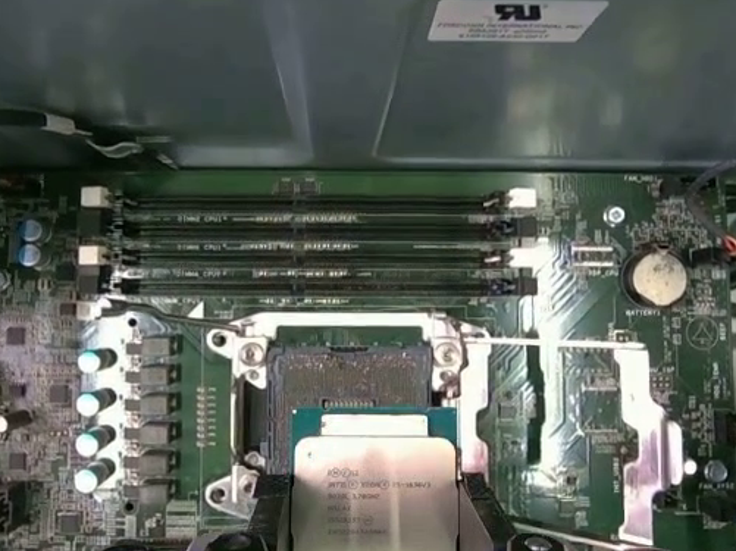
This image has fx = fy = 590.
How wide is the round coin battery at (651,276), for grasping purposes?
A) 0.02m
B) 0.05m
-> A
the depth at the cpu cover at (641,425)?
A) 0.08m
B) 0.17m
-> B
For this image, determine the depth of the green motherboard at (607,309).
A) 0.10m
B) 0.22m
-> B
